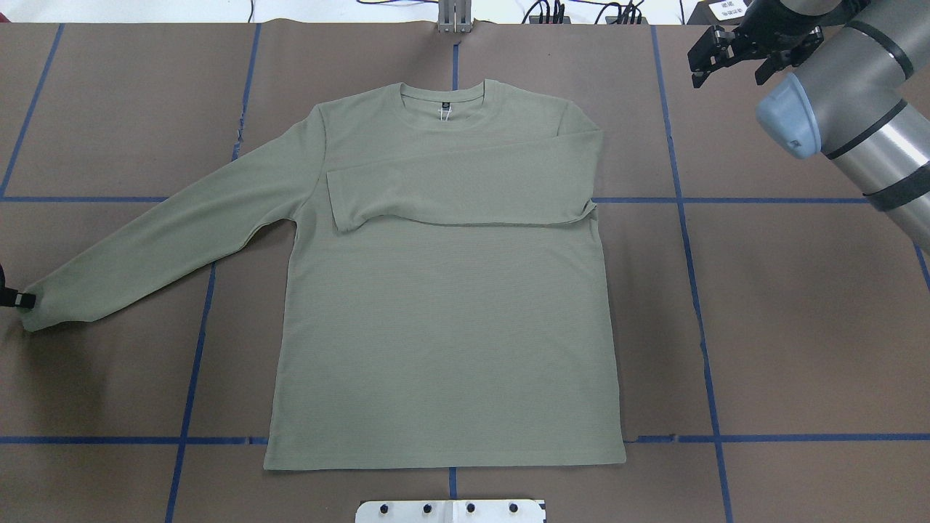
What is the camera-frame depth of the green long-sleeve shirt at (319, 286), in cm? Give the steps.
True size ≈ 63.3 cm
Edge pixels: (315, 104), (323, 468)
Apparent size = sqrt((323 - 315)^2 + (468 - 104)^2) = 364 px
Focal length ≈ 510 px
Depth = focal length * true size / apparent size = 510 * 63.3 / 364 = 88.7 cm
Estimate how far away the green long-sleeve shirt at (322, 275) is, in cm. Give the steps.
True size ≈ 93.0 cm
Edge pixels: (38, 281), (606, 269)
Apparent size = sqrt((606 - 38)^2 + (281 - 269)^2) = 568 px
Depth = focal length * true size / apparent size = 510 * 93.0 / 568 = 83.5 cm
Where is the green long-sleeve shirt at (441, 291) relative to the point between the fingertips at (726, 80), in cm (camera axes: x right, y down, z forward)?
-41.0, 30.7, 11.2
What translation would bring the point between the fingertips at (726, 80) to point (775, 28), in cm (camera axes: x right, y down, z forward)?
-1.8, -0.7, -14.4
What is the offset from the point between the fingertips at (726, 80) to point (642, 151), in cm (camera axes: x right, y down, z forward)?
-4.5, 5.5, 21.5
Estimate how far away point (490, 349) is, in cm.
80.1
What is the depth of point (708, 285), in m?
0.849
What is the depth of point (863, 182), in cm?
48.7
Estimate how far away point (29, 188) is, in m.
0.893
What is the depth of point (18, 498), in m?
0.713
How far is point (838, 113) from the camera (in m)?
0.469
